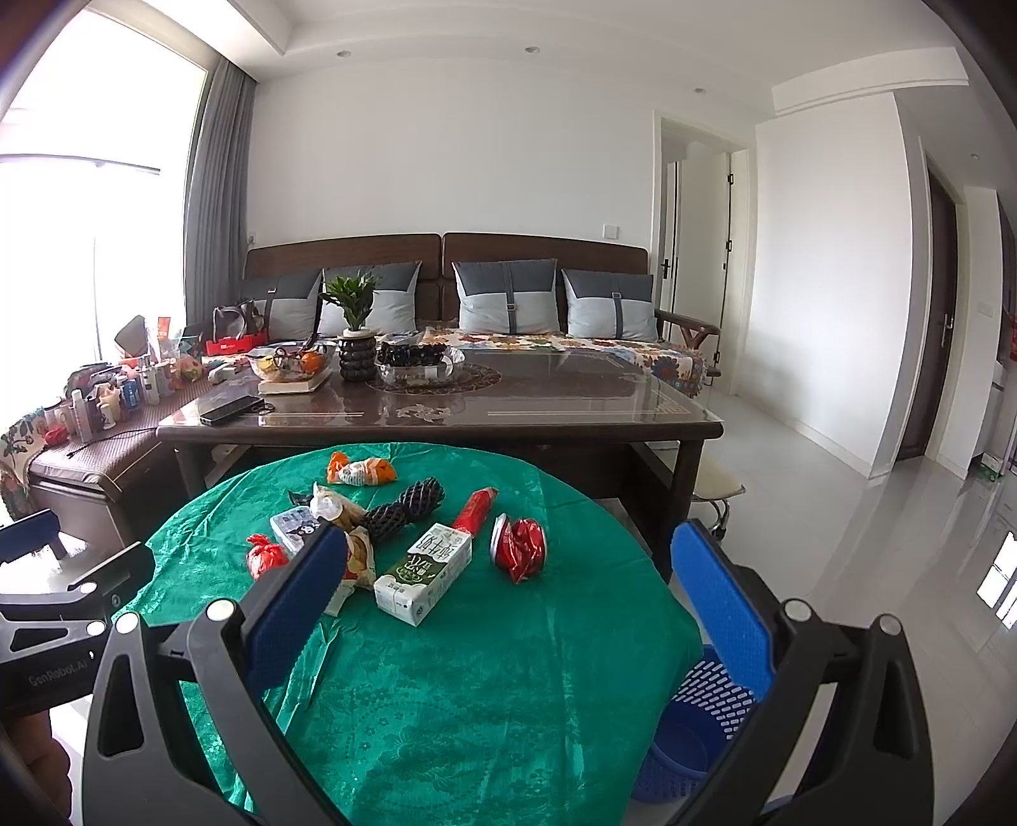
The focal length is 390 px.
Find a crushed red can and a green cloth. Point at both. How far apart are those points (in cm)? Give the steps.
Crushed red can: pixel (520, 548), depth ≈ 39.1 cm
Green cloth: pixel (477, 687), depth ≈ 27.2 cm
Gap in the image plane ≈ 9.8 cm
Depth gap = 39.1 - 27.2 = 11.9 cm
Straight-line distance = sqrt(gap in the image plane^2 + depth gap^2) = sqrt(9.8^2 + 11.9^2) = 15.4 cm
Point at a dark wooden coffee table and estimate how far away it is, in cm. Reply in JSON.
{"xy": [439, 413], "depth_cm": 78.5}
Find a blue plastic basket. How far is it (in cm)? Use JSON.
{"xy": [693, 731], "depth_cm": 24.8}
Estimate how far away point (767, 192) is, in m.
2.069
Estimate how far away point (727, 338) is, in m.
2.753
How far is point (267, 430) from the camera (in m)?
0.673
